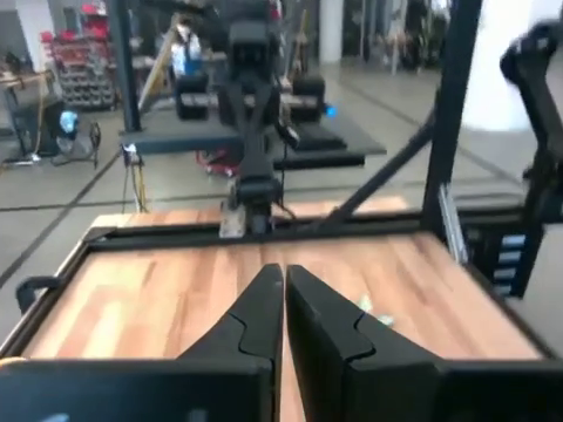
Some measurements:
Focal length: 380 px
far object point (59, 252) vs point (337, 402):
point (59, 252)
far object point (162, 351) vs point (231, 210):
point (231, 210)
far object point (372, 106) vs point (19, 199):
point (372, 106)
